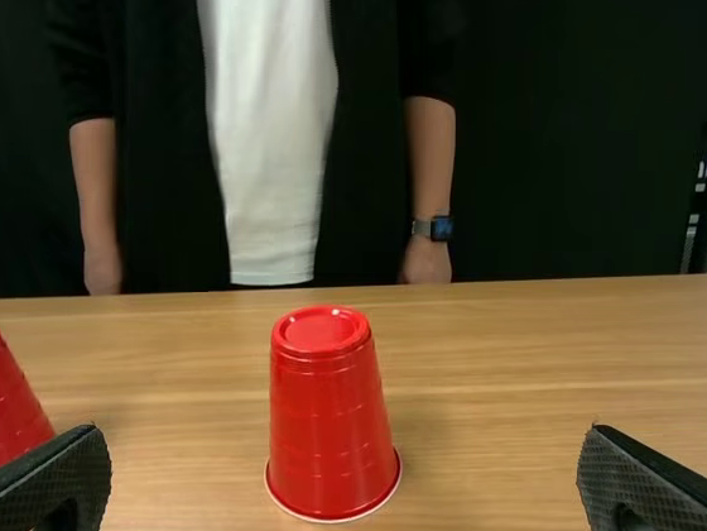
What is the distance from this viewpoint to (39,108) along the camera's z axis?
28.41 inches

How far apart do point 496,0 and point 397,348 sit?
528mm

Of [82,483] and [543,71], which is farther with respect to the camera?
[543,71]

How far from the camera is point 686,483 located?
68mm

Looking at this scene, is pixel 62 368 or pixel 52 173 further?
pixel 52 173

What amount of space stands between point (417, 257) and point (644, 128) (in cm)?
42.0

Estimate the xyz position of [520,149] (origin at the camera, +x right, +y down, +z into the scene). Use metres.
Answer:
(0.260, -0.180, 0.771)

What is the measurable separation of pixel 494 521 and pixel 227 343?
329 mm

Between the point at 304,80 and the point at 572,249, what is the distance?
0.53 m

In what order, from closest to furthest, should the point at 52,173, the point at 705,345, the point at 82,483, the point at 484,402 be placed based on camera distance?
1. the point at 82,483
2. the point at 484,402
3. the point at 705,345
4. the point at 52,173

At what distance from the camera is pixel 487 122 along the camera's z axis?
2.483 ft

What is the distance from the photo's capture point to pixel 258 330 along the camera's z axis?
55.7 cm

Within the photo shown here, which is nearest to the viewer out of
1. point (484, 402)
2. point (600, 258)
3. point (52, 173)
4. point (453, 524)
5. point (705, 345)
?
point (453, 524)

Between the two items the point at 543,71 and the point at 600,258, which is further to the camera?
the point at 600,258

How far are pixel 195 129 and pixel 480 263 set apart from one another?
49.5cm

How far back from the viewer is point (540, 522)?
0.30 m

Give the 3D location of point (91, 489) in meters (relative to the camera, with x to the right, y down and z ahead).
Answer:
(-0.048, 0.041, 0.088)

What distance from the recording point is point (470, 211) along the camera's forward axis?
799mm

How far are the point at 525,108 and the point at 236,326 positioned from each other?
537 millimetres

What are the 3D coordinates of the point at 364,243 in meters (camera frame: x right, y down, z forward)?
(0.015, -0.031, 0.690)

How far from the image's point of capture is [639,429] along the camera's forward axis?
1.229 ft

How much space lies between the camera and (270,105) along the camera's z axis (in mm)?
612

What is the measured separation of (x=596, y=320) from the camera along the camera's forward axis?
538mm
